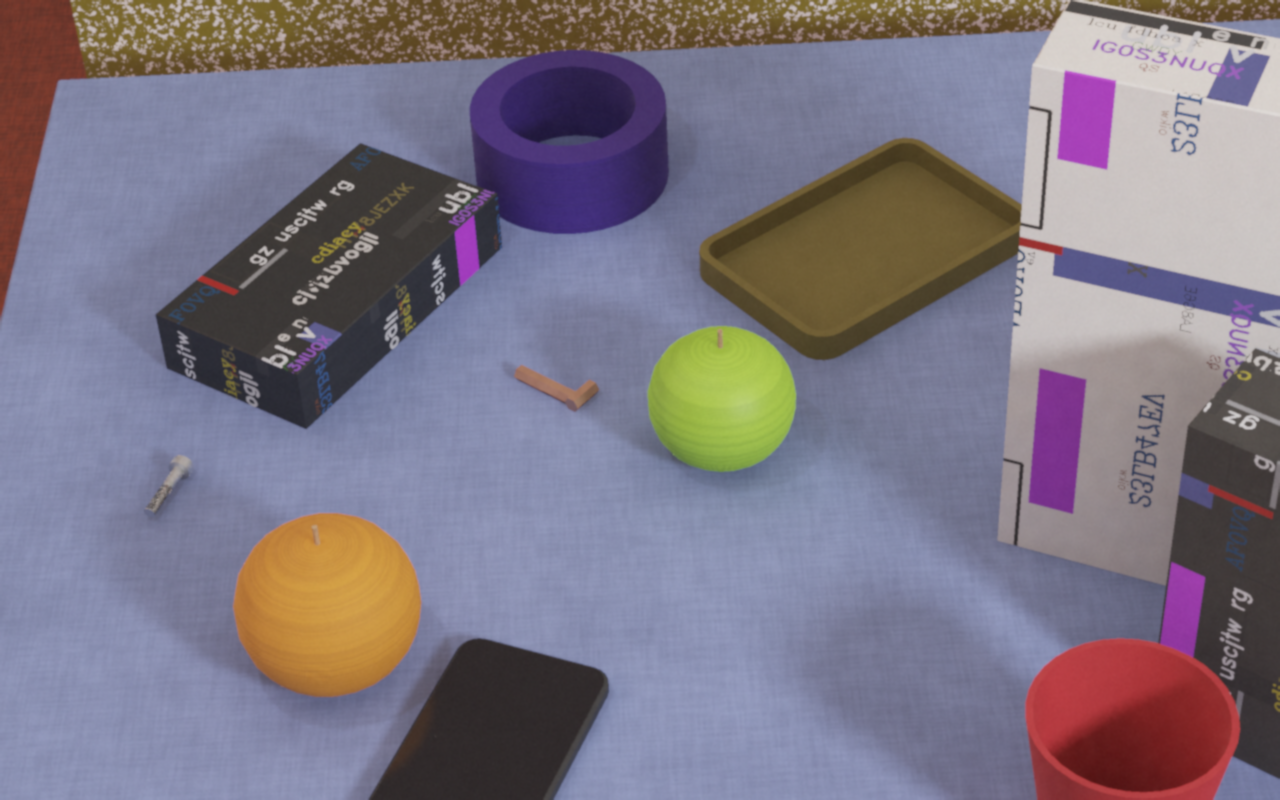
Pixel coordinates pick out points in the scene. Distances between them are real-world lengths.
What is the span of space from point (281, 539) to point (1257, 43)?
47.1 cm

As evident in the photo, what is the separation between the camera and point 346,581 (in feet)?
3.725

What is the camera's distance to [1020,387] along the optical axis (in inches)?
46.14

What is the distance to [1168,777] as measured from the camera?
3.606 feet

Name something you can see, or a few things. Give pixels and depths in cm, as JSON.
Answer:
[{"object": "box", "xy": [330, 284], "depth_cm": 134.6}]

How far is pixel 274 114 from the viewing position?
5.018 feet

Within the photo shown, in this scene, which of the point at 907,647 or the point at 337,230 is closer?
the point at 907,647

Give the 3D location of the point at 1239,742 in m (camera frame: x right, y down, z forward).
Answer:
(0.260, 0.149, 1.126)

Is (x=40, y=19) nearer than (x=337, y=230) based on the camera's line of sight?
No

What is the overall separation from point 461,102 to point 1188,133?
23.11 inches

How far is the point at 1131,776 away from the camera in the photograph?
3.645 feet

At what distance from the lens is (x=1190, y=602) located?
1.095m

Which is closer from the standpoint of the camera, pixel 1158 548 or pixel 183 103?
pixel 1158 548

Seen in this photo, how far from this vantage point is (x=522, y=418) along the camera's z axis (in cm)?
131.9

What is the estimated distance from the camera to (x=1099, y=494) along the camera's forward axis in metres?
1.194

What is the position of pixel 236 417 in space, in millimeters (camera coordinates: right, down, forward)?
(-207, 9, 1329)

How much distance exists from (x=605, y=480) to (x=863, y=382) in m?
0.148

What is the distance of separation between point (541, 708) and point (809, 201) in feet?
1.288
